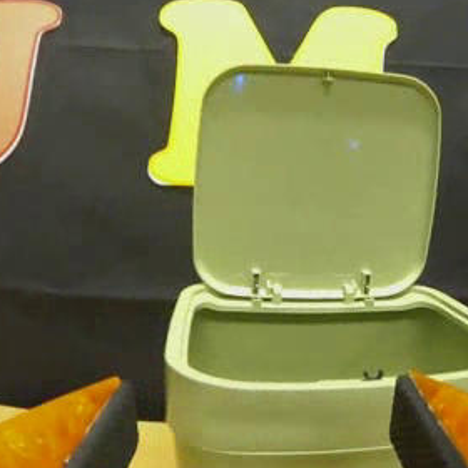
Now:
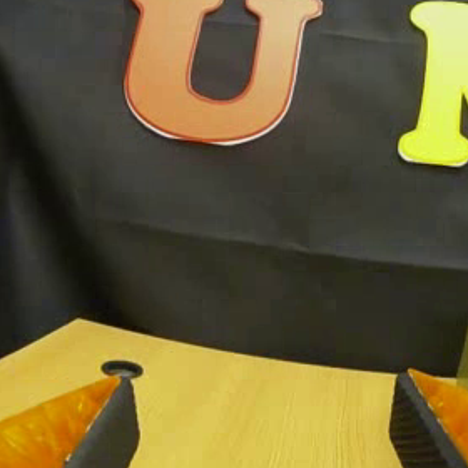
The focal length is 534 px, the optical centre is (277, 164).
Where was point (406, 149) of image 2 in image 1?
[157, 171]
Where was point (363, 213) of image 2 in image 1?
[116, 246]
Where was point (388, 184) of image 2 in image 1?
[140, 212]
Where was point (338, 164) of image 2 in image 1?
[82, 193]
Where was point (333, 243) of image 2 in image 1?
[80, 283]
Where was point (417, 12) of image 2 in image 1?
[167, 12]
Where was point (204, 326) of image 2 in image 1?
out of view
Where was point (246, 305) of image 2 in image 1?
[1, 355]
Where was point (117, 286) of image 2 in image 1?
out of view
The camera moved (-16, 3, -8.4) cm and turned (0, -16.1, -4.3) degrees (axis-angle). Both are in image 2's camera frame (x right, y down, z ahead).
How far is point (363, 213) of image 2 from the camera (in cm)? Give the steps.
Same point in image 1: (116, 246)
Lens distortion: too large to triangulate
Depth ~ 77.1 cm
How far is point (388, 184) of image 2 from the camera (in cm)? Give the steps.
Same point in image 1: (140, 212)
Lens distortion: too large to triangulate
Depth ~ 77.4 cm
